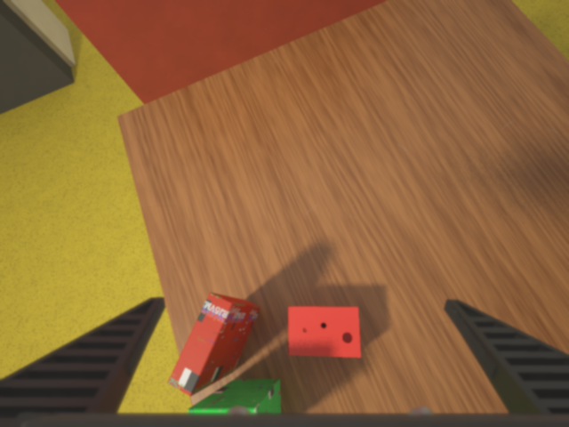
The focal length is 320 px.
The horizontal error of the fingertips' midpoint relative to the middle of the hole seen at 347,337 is 0.032 metres.
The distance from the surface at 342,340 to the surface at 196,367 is 0.124 metres.
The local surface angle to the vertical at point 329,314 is 90°.
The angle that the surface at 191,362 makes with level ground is 0°.
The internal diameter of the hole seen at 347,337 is 0.009 metres.
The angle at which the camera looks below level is 71°.
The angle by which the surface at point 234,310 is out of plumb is 1°.
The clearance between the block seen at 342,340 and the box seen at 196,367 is 0.034 metres.
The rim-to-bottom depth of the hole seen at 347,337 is 0.010 metres.
